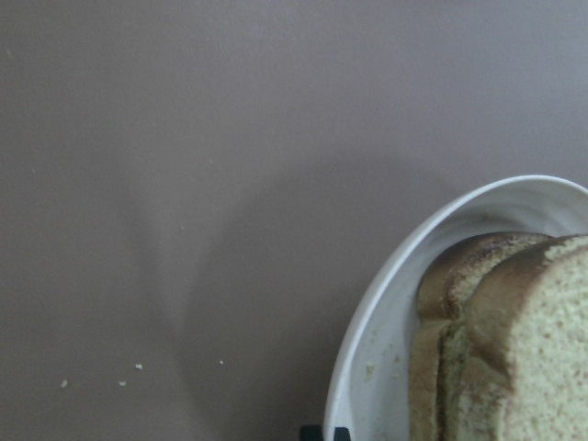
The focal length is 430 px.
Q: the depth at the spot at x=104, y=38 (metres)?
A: about 0.177 metres
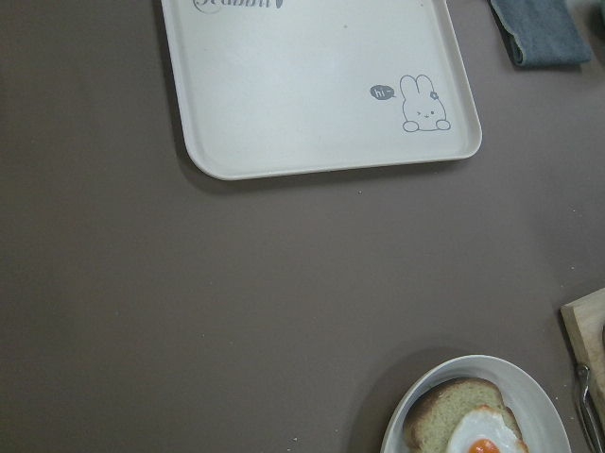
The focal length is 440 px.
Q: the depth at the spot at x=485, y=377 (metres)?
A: about 0.400 metres
